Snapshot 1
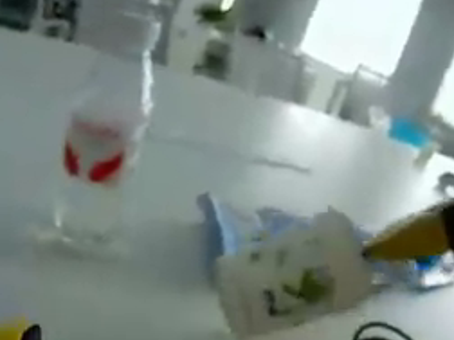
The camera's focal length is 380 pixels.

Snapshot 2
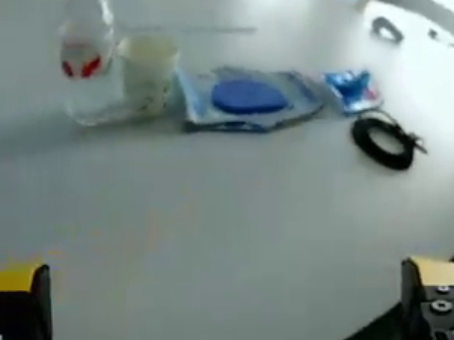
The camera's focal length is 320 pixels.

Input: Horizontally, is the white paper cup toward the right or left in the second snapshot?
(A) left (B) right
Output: A
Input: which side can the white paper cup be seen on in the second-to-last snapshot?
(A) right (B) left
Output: A
